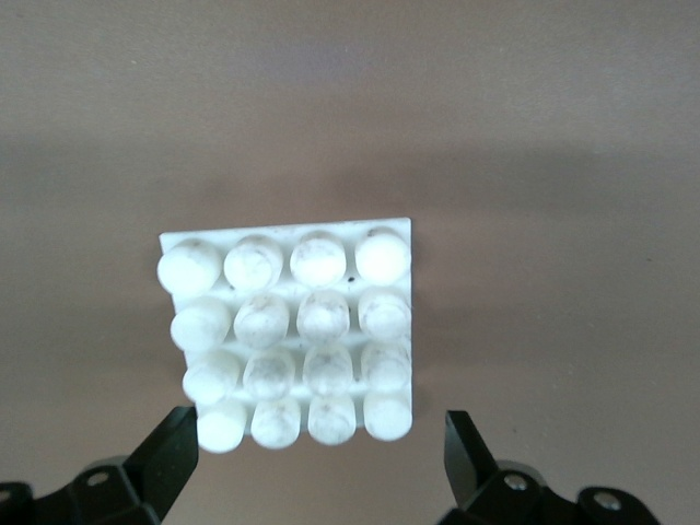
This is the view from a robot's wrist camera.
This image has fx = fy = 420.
please estimate depth for pixel [629, 124]
(Unit: mm)
211 millimetres.
Assess if pixel [594, 270] is at a larger distance from the camera than pixel [543, 92].
Yes.
i need the depth for pixel [273, 318]
(Unit: mm)
214 millimetres.
Pixel [198, 248] is how far from the camera in mm?
206 millimetres.
Report the depth value at pixel [668, 82]. (Unit: mm)
206 millimetres.
Work out how far pixel [20, 115] is from the camera's viewpoint. (Unit: mm)
198 millimetres.
